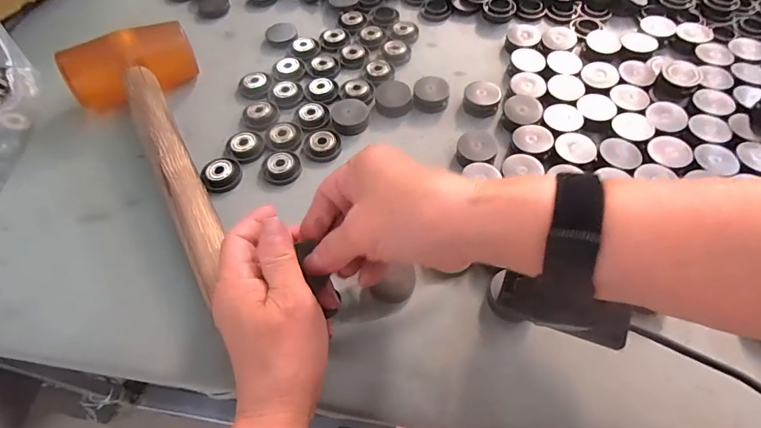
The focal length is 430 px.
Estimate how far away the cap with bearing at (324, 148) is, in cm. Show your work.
Endpoints: (302, 148), (341, 148)
True size ≈ 3.4 cm
Size in pixels = 341 - 302 = 39 px
Distance = focal length * true size / size in pixels = 430 * 3.4 / 39 = 37.5 cm
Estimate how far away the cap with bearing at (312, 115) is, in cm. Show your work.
Endpoints: (295, 117), (329, 117)
True size ≈ 3.1 cm
Size in pixels = 329 - 295 = 34 px
Distance = focal length * true size / size in pixels = 430 * 3.1 / 34 = 39.2 cm
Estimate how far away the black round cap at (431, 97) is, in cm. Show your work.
Endpoints: (431, 76), (431, 113)
True size ≈ 3.5 cm
Size in pixels = 113 - 76 = 37 px
Distance = focal length * true size / size in pixels = 430 * 3.5 / 37 = 40.7 cm
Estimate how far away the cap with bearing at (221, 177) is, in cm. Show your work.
Endpoints: (200, 175), (242, 175)
True size ≈ 3.5 cm
Size in pixels = 242 - 200 = 42 px
Distance = focal length * true size / size in pixels = 430 * 3.5 / 42 = 35.8 cm
